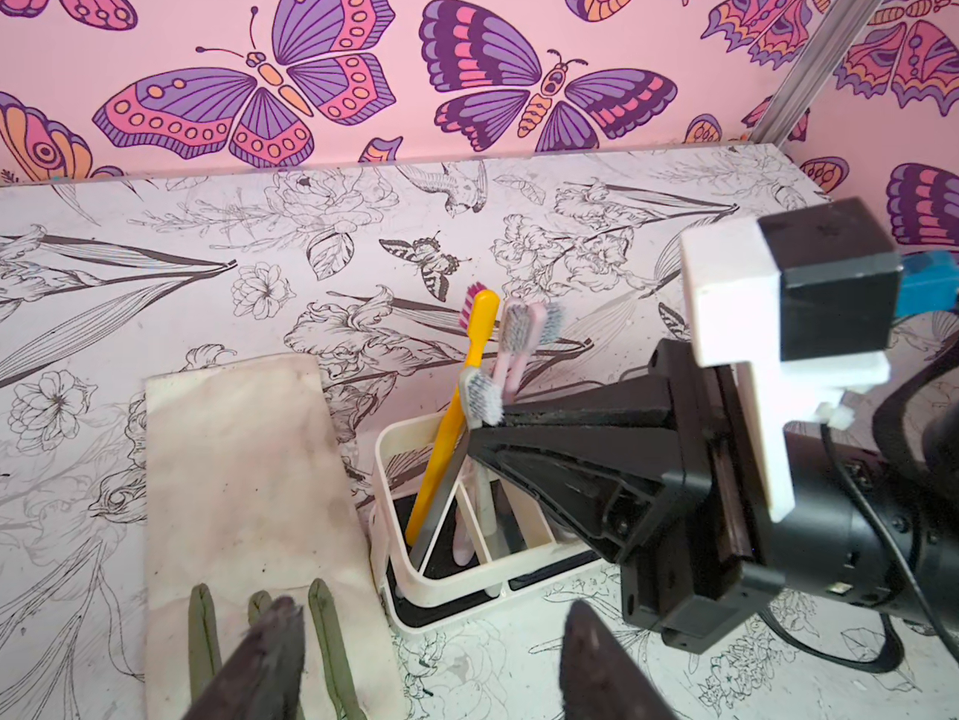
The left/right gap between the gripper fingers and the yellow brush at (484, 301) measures 2.2 centimetres right.
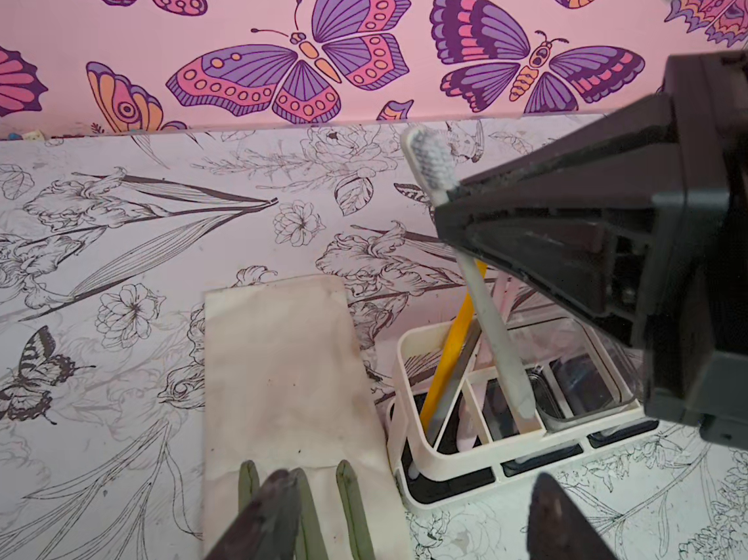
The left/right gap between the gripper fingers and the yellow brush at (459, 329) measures 2.9 centimetres right.
